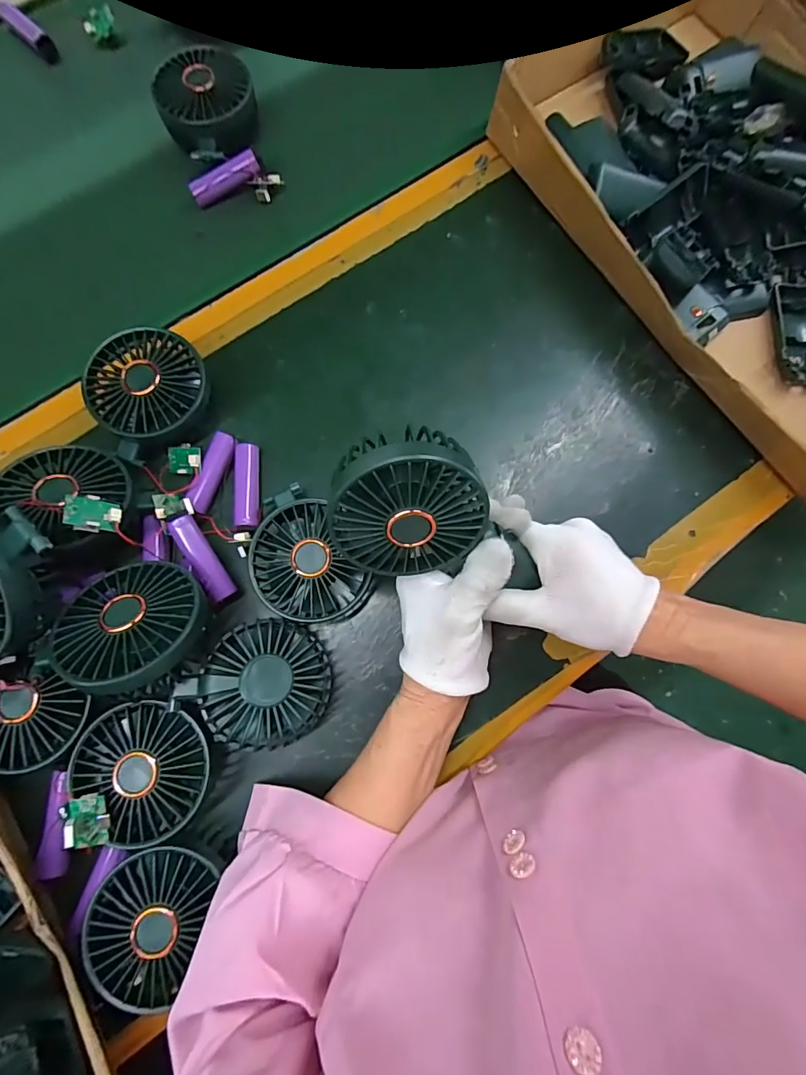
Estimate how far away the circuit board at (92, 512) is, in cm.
29.9
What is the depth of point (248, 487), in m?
0.361
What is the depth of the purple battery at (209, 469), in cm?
37.0
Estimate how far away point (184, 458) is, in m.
0.357
